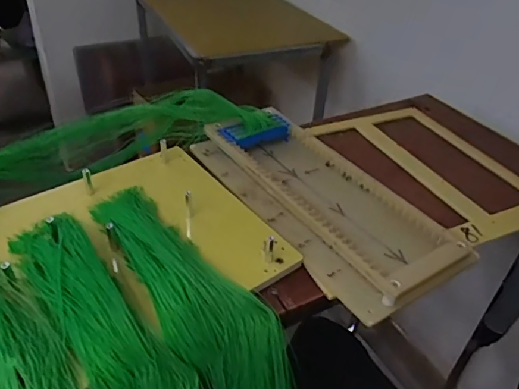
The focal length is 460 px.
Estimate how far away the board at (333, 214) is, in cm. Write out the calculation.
Endpoints: (204, 127), (433, 287)
Physical span ≈ 31.9 cm
Span in the image = √((433 − 204)² + (287 − 127)²) = 279 px
Depth = focal length × physical span ÷ span in the image = 460 × 31.9 ÷ 279 = 52.6 cm
